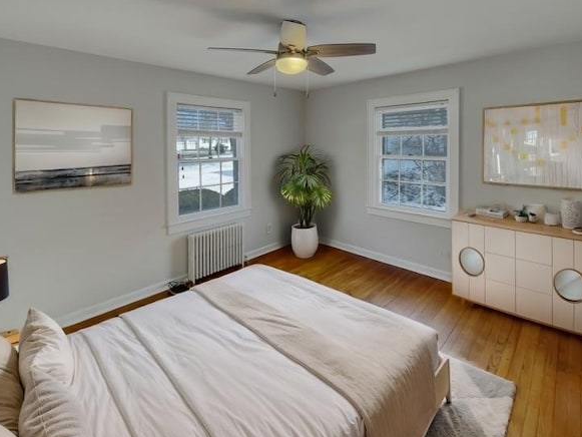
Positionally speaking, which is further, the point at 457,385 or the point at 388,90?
the point at 388,90

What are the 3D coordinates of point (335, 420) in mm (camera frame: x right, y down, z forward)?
(167, 770, 1247)

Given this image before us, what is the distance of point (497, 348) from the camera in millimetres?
2656

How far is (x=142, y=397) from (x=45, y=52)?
9.55 feet

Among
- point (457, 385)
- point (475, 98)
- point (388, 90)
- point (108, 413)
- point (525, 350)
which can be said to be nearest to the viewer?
point (108, 413)

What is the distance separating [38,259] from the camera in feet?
9.19

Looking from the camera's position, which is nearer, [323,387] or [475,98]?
[323,387]

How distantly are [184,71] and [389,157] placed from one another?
2.76 metres

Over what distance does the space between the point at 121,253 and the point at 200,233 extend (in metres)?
0.91

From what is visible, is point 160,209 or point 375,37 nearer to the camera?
point 375,37

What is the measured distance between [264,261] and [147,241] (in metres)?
1.67

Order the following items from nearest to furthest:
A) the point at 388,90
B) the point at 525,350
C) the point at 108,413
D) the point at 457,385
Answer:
the point at 108,413
the point at 457,385
the point at 525,350
the point at 388,90

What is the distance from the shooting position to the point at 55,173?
2.82 m

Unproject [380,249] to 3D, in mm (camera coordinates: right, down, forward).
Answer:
(1251, 431, 4651)

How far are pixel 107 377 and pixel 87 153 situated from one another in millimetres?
2295

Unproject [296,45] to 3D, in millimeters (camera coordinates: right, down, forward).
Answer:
(33, -1204, 2306)

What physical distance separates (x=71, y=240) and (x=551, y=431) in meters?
3.79

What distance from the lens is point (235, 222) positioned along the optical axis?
4452 millimetres

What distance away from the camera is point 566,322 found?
2785mm

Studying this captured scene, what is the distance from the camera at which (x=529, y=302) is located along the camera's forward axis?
2972 mm

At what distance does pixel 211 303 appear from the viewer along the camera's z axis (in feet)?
6.97

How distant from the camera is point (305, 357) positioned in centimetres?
156

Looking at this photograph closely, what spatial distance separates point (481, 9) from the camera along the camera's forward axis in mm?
2238
